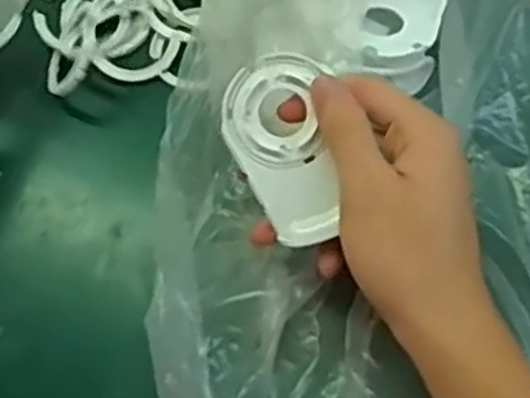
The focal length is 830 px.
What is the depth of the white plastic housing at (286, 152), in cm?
37.3
